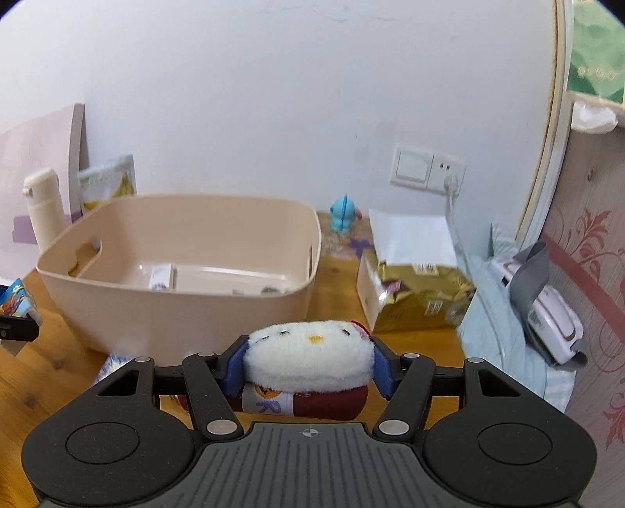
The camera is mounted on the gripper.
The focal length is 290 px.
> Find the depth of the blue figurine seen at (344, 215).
53.0 cm
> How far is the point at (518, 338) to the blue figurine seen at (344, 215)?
37.3 cm
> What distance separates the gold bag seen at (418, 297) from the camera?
30.7 cm
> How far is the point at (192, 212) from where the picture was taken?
35.8 cm
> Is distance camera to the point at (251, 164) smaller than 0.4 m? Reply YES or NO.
NO
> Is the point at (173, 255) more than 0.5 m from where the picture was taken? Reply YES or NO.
NO
